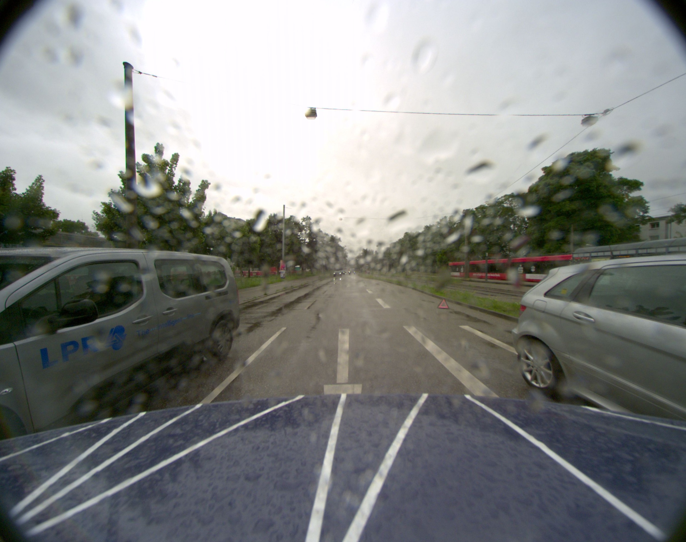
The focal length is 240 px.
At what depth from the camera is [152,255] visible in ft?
66.9

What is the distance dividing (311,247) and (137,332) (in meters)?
49.2

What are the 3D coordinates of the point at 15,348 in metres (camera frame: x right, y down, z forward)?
(-2.28, 0.52, 1.67)

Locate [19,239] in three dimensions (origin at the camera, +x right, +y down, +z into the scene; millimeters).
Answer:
(-16151, -1707, 11986)

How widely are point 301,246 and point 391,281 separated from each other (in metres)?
18.6

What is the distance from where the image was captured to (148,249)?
18980mm

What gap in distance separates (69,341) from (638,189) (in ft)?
177

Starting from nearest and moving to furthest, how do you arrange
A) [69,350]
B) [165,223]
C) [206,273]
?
1. [69,350]
2. [206,273]
3. [165,223]

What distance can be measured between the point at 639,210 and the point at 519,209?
20987 millimetres

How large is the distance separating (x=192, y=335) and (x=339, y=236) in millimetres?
64145

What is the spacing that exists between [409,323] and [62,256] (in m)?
42.0

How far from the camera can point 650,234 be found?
52.8 metres

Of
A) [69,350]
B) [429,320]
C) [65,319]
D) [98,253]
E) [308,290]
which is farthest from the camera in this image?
[98,253]

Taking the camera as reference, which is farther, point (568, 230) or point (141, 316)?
point (568, 230)

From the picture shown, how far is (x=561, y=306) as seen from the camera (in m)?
2.70

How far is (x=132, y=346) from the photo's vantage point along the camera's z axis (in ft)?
8.00

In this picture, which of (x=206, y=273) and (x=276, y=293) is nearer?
(x=206, y=273)

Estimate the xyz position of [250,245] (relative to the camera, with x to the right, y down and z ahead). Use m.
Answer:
(-8.21, -2.41, 21.07)

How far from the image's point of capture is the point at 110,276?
7.84 ft

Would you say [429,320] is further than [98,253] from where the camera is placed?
No

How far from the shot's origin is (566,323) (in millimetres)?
2503

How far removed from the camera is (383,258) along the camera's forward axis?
75.7 meters

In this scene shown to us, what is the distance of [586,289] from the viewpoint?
7.96ft
